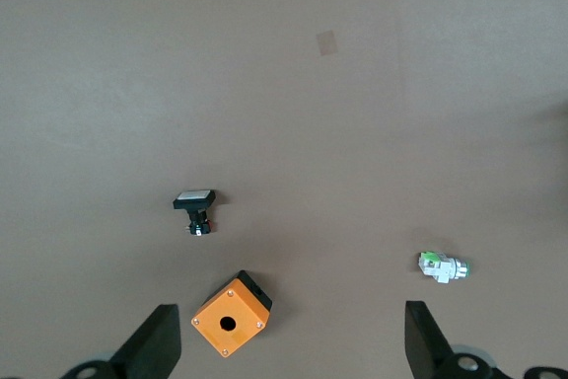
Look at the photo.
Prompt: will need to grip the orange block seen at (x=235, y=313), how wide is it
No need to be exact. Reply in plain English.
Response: That'd be about 10 cm.

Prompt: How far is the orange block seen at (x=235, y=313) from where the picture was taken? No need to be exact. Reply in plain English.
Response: About 50 cm.

